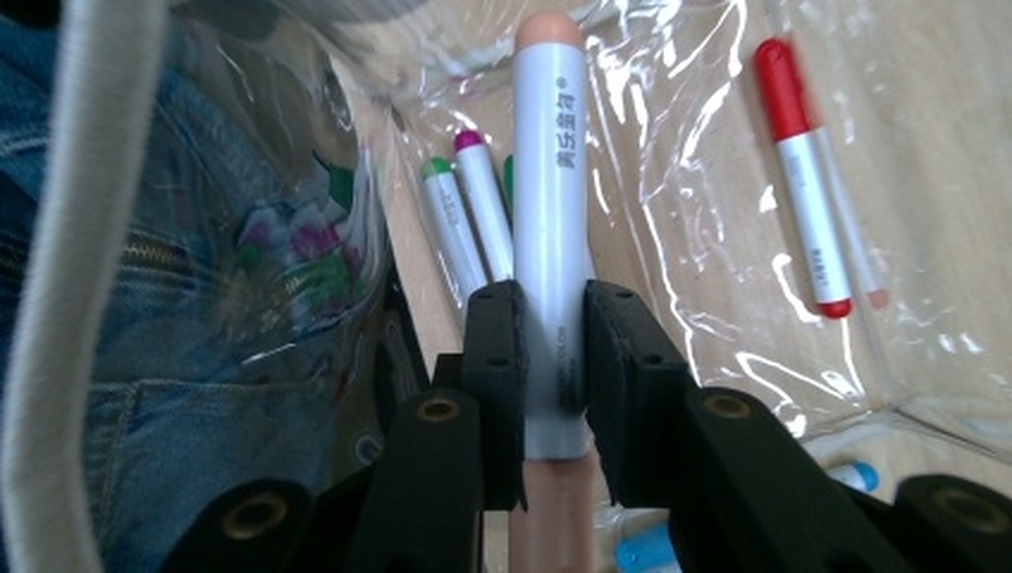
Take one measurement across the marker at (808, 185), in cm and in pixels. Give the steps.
Real span ≈ 13.4 cm
Opposite edges: (770, 42), (843, 316)
Span in pixels = √((843 − 770)² + (316 − 42)²) = 284 px
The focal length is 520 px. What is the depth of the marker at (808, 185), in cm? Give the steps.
Depth = focal length × real span ÷ span in pixels = 520 × 13.4 ÷ 284 = 24.5 cm
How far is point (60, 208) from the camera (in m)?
0.066
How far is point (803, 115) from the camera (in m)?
0.240
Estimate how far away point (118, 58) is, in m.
0.063
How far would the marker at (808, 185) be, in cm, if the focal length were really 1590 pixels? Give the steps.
Depth = focal length × real span ÷ span in pixels = 1590 × 13.4 ÷ 284 = 75.0 cm
